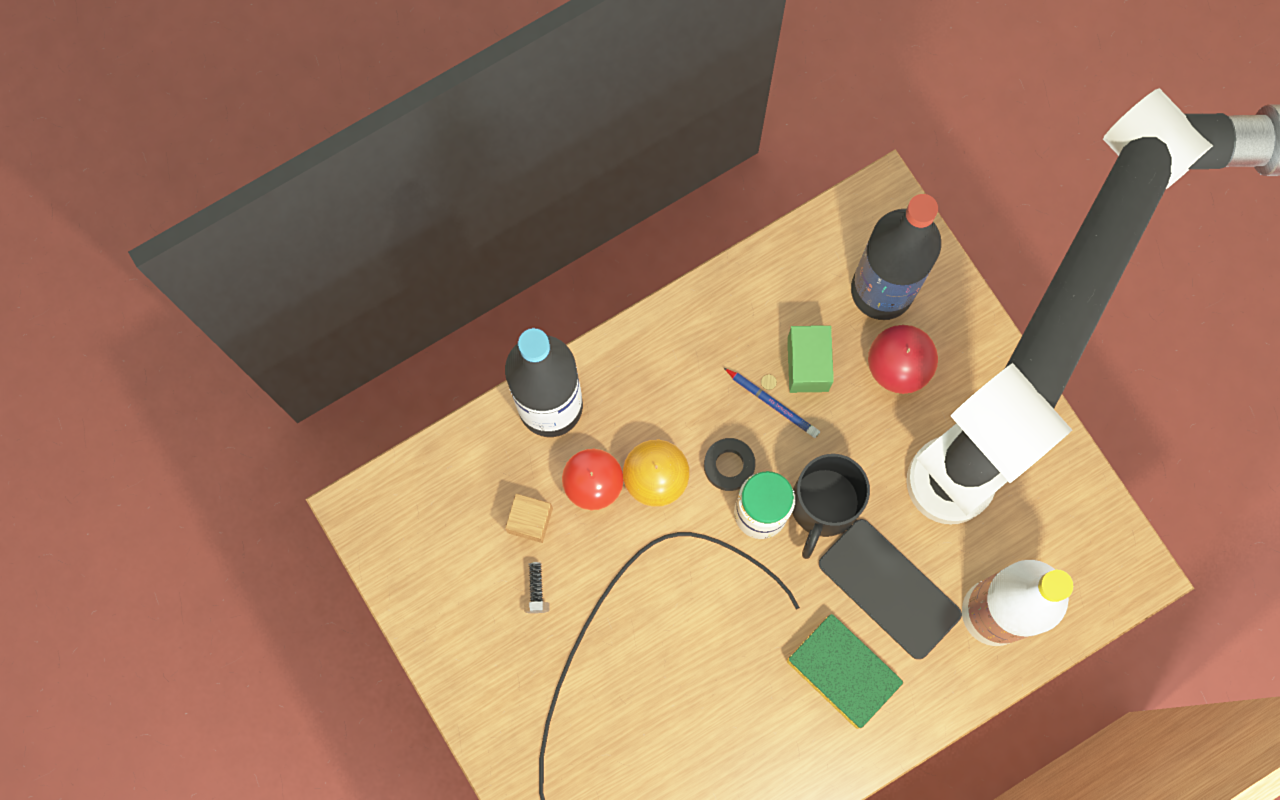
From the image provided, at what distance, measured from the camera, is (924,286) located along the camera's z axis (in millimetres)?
2015

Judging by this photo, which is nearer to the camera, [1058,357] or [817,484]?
[1058,357]

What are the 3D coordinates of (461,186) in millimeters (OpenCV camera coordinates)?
(-220, -263, 2102)

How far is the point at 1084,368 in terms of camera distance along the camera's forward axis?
2620 mm

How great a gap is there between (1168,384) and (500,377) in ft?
3.361

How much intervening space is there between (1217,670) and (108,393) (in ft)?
5.652

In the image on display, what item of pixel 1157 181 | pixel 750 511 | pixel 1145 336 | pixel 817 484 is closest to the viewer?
pixel 1157 181

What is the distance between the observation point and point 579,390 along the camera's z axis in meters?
1.889

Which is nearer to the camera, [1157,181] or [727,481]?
[1157,181]

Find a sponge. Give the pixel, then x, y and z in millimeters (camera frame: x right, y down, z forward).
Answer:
[845,671], at (227, 300, 1887)

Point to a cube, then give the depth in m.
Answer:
(529, 518), 1.918 m

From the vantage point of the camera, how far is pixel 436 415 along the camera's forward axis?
260.9 cm

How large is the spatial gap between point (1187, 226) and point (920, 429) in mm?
920

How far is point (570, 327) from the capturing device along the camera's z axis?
8.651 feet

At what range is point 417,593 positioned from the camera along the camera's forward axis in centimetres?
194.2

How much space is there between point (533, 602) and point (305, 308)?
531mm

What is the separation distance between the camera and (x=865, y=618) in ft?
6.346

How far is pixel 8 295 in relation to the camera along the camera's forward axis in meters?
2.651

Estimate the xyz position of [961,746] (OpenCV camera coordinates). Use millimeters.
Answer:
(472, 508, 2502)
